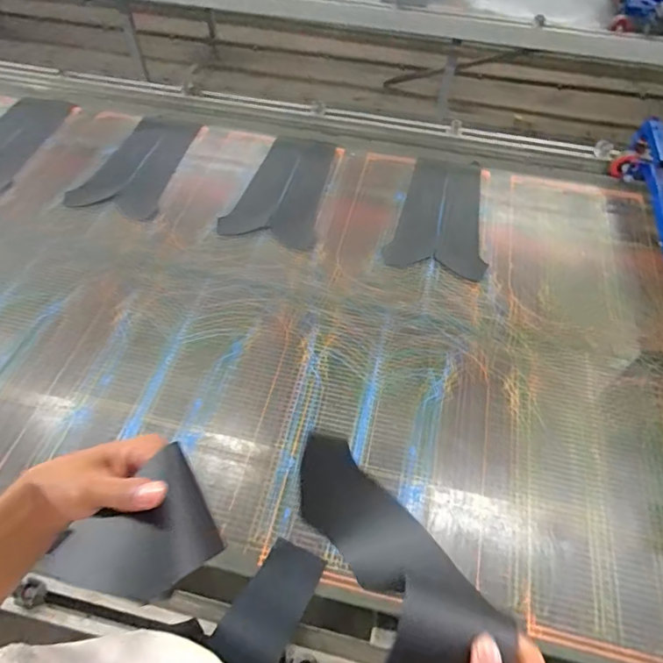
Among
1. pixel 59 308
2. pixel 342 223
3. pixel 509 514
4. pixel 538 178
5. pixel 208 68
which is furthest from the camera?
pixel 208 68

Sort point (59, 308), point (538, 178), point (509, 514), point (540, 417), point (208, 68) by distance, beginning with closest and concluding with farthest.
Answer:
point (509, 514), point (540, 417), point (59, 308), point (538, 178), point (208, 68)

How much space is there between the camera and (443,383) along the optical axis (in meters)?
0.919

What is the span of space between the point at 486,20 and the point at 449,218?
1231 mm

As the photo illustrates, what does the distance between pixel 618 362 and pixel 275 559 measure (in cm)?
72.9

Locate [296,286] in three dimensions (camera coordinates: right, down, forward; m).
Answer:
(-0.072, -0.094, 1.039)

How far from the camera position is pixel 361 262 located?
107.9 cm

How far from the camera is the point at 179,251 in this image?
1.094 meters

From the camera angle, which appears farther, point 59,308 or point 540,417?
point 59,308

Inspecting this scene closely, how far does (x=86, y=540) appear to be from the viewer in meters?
0.325

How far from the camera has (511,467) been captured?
83.0cm

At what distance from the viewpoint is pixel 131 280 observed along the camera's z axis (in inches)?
40.75

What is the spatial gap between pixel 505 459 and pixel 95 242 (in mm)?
951

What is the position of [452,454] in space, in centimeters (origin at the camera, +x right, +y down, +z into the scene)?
(20.5, 20.8, 84.2)

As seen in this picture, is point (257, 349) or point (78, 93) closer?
point (257, 349)

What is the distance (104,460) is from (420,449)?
1.939ft

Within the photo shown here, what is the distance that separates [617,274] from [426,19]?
4.690 feet

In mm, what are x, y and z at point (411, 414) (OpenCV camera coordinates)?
(143, 147, 884)

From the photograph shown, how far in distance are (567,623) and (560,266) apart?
0.724 metres

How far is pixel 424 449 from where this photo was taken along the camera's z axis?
2.778ft

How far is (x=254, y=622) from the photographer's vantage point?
685 mm

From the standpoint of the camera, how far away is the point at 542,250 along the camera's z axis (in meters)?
1.154

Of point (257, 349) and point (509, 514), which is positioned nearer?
point (509, 514)
